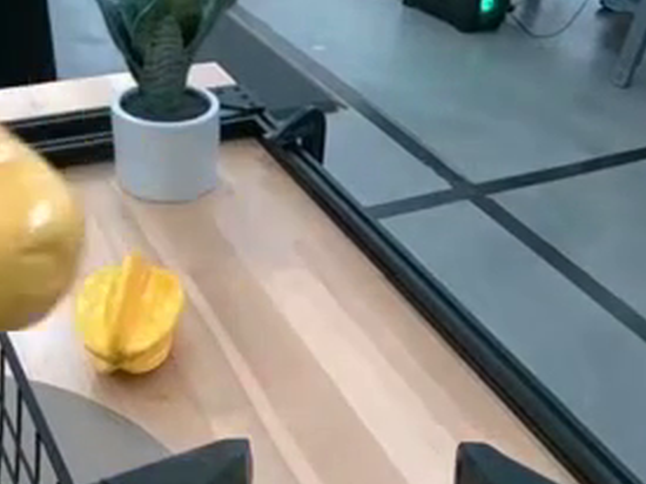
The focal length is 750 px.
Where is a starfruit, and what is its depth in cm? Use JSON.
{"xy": [128, 311], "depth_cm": 49.2}
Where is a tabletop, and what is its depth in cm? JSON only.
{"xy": [297, 407], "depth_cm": 50.3}
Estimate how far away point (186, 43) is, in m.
0.611
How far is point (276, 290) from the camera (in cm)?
59.7
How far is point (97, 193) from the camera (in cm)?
68.8
